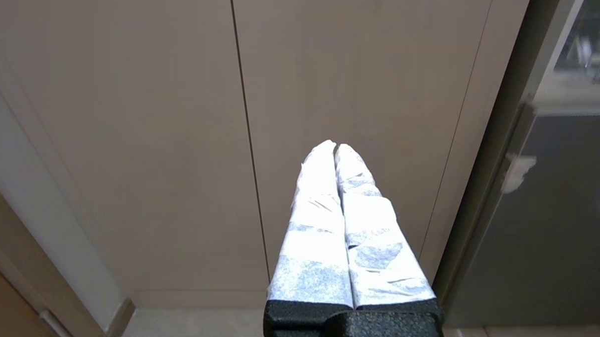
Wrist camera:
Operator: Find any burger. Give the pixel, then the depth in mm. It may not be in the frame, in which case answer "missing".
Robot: missing
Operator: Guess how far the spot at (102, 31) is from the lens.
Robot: 778 mm
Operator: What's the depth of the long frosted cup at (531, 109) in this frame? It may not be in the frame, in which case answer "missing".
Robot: missing
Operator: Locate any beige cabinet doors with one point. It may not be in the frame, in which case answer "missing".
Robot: (185, 113)
